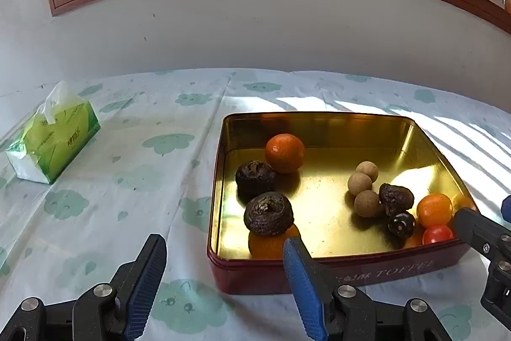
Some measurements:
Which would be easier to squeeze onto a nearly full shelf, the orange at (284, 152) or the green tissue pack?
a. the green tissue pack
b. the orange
b
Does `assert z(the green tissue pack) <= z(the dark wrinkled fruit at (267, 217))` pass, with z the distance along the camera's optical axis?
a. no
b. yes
a
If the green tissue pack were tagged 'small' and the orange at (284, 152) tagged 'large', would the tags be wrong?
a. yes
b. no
a
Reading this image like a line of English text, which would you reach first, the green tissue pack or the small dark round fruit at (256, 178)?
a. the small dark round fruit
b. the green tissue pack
b
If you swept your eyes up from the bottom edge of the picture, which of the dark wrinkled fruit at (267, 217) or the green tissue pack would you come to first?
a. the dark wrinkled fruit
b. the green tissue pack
a
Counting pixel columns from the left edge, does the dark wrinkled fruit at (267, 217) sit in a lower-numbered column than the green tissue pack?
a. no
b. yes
a
